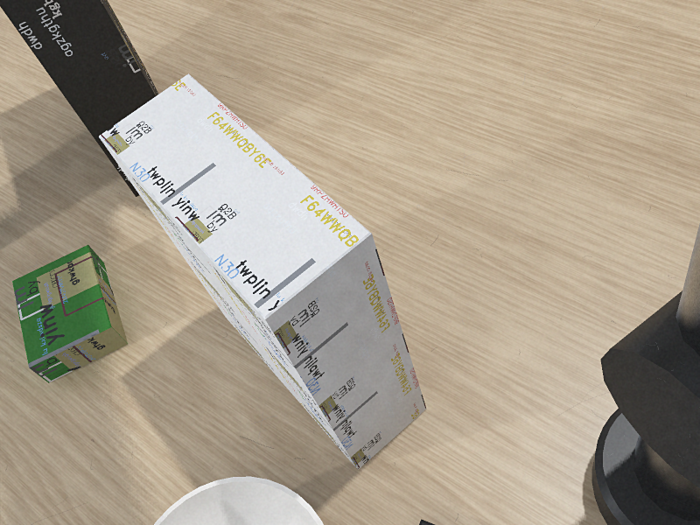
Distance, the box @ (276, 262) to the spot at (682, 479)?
Around 0.216 meters
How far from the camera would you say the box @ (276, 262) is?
Around 0.331 meters
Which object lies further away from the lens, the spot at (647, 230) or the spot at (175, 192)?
The spot at (647, 230)
